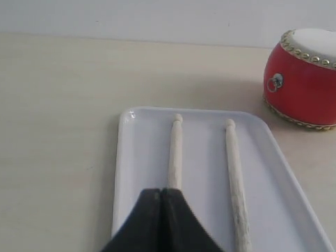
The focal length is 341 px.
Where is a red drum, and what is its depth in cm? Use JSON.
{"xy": [319, 76], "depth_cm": 42.7}
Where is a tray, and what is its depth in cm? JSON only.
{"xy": [301, 221], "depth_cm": 34.1}
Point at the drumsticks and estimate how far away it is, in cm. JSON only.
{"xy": [176, 150], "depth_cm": 41.1}
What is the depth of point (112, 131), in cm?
42.8
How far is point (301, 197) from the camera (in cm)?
36.2
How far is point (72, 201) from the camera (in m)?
0.335
